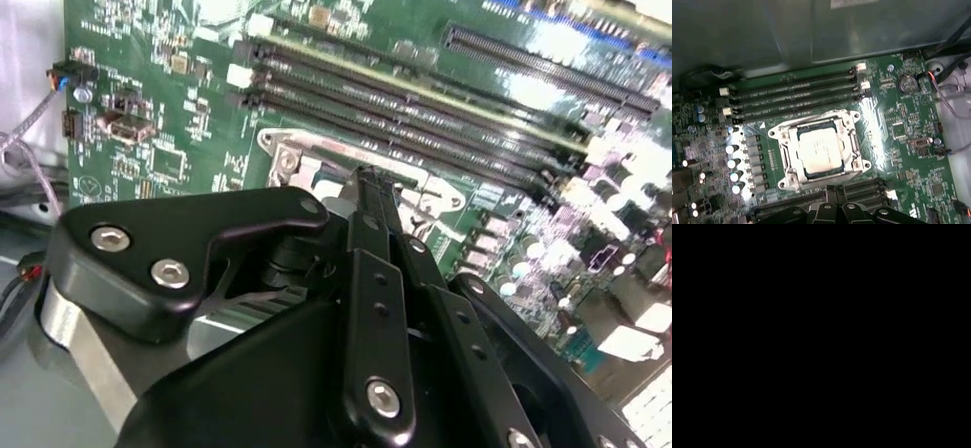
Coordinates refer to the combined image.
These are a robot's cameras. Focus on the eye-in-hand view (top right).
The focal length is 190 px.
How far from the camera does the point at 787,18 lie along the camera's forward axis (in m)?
0.117

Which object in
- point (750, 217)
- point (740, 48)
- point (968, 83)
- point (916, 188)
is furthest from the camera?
point (968, 83)

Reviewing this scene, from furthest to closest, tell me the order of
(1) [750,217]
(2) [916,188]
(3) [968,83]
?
(3) [968,83] > (2) [916,188] > (1) [750,217]

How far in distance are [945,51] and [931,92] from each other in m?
0.066

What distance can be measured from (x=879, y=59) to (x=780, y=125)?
5.32 inches

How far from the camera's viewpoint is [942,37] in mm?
202

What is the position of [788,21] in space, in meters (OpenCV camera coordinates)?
(-0.021, -0.061, 0.120)

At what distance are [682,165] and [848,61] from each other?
0.691 ft

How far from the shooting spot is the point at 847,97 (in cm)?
20.6

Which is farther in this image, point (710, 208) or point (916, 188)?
point (916, 188)

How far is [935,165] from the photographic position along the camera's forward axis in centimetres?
21.0

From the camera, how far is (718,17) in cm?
10.3

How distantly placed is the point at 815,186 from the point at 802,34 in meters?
0.149

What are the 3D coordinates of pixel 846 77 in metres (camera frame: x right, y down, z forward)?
(0.028, -0.041, 0.206)

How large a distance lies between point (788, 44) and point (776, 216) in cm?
12.5

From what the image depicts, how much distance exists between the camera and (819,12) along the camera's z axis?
0.116 metres

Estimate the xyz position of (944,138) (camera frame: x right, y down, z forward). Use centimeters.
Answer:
(15.3, 3.0, 22.7)

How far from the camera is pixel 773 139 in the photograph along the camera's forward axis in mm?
199

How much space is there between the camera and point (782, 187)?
19.6 cm

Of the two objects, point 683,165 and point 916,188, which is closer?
point 683,165

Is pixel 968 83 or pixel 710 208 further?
pixel 968 83

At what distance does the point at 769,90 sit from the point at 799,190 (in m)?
0.112

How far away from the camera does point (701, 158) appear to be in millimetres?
193
